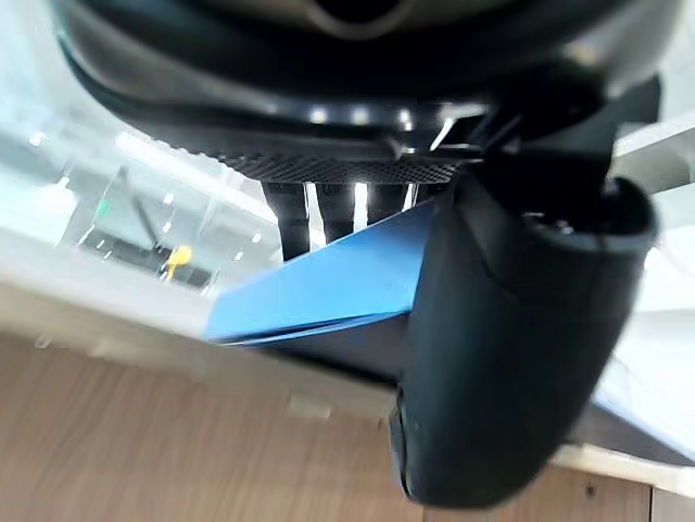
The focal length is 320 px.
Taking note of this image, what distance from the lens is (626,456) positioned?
0.790ft

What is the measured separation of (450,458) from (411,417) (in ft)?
0.03

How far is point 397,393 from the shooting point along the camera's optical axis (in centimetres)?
7.8

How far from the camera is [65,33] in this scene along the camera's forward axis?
0.04 meters

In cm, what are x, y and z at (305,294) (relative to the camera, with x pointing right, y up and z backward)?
(-2.1, -0.6, -12.1)

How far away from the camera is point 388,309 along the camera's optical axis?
0.300 feet

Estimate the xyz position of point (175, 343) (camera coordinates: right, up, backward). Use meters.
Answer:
(-0.094, -0.033, -0.163)

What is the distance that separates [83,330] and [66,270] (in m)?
0.03

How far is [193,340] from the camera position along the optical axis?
0.16 meters

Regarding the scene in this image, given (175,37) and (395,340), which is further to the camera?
(395,340)

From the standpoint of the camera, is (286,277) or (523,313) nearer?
(523,313)

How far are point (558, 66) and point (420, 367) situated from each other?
0.169 ft

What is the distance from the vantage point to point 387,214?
13.5 centimetres

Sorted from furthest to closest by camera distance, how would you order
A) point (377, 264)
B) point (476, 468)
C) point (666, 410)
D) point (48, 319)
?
point (666, 410), point (48, 319), point (377, 264), point (476, 468)

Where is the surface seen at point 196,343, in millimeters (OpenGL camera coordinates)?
(-84, -33, -164)

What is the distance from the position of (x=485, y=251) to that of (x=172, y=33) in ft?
0.16

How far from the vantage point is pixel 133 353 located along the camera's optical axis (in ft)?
0.54

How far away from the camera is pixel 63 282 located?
0.15 meters

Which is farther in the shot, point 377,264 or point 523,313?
point 377,264

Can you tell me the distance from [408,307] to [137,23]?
0.07 metres

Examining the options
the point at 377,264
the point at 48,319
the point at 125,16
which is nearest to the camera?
the point at 125,16

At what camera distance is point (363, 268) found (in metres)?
0.10

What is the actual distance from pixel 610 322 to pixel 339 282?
3.11 inches
